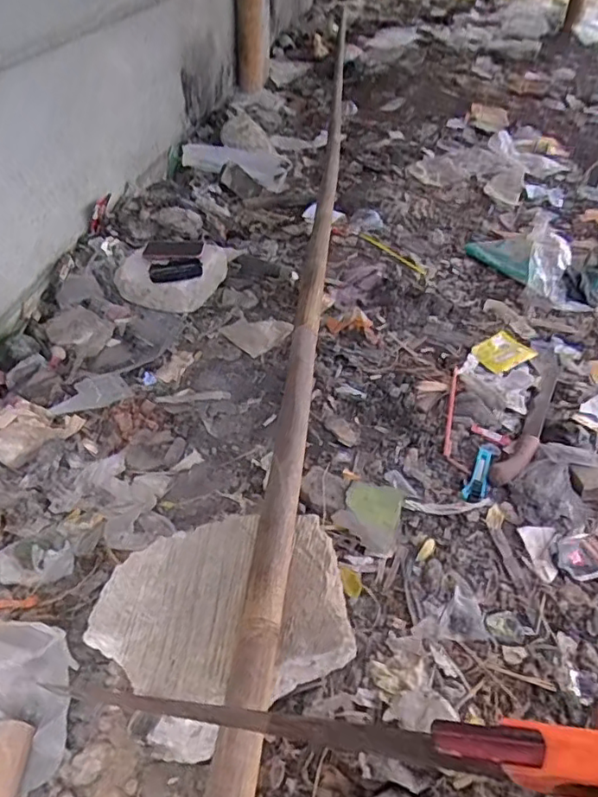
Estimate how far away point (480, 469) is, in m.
0.957
